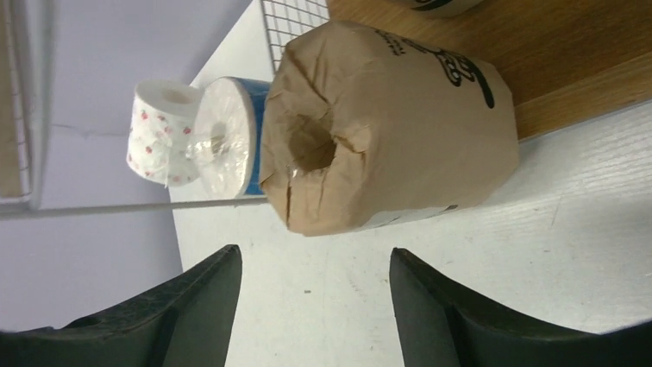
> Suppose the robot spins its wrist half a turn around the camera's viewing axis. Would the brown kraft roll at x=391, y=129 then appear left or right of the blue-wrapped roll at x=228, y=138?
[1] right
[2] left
2
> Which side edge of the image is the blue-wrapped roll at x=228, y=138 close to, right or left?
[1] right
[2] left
2
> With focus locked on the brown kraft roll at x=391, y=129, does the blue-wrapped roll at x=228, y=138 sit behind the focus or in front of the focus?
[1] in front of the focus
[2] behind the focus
2
